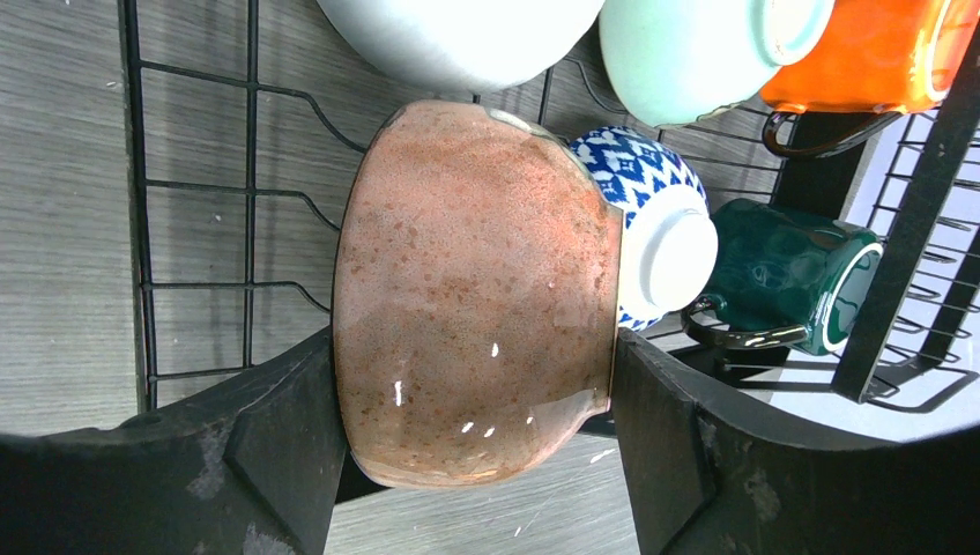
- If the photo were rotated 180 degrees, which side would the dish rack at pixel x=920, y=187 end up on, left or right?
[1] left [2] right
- [1] left
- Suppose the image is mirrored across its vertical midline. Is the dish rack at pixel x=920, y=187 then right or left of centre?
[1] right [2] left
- [2] left
